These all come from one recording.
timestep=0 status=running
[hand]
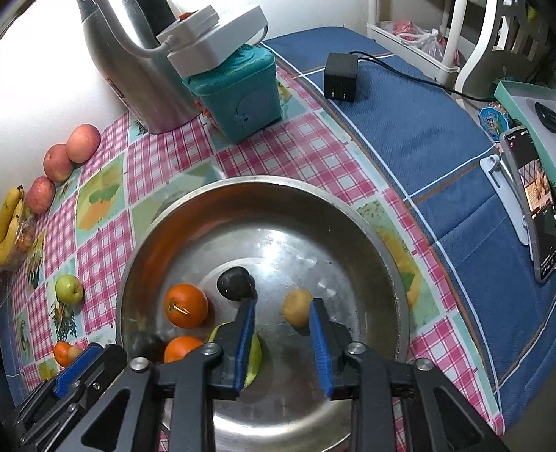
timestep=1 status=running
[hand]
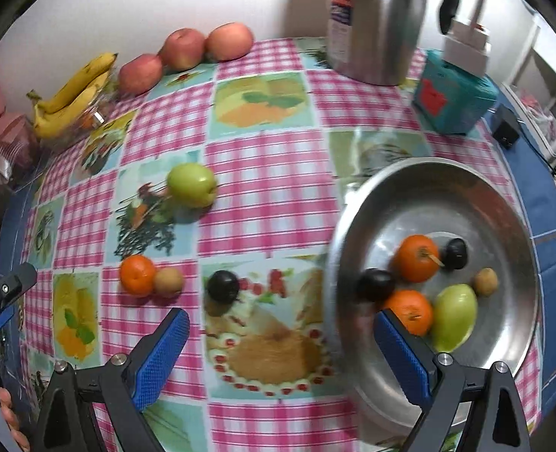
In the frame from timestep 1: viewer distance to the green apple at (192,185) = 174 millimeters
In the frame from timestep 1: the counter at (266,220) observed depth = 191 millimeters
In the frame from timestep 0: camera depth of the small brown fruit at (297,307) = 148 millimeters
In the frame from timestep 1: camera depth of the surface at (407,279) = 149 millimeters
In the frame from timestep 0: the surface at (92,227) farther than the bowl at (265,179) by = 65 millimeters
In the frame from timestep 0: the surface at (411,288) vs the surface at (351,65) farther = the surface at (351,65)
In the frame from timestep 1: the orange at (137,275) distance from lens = 158 millimeters
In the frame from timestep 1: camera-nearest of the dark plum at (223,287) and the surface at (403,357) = the surface at (403,357)
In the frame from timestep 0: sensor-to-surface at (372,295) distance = 148 millimeters
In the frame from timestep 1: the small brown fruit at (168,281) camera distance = 160 millimeters
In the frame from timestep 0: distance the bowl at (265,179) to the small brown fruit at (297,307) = 97 millimeters
